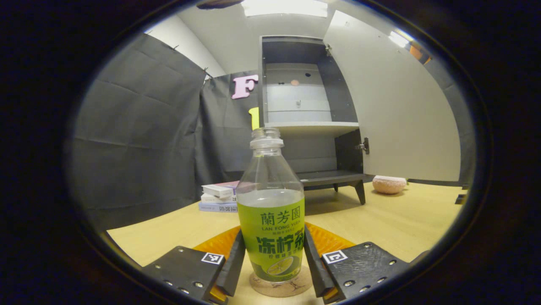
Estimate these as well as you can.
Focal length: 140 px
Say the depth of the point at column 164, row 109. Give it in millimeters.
Approx. 625 mm.
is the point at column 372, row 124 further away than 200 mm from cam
Yes.
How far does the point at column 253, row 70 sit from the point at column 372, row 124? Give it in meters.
Approx. 1.205 m.
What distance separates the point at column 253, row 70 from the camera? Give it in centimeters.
Approx. 105.5 cm.
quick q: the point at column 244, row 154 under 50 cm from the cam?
No.
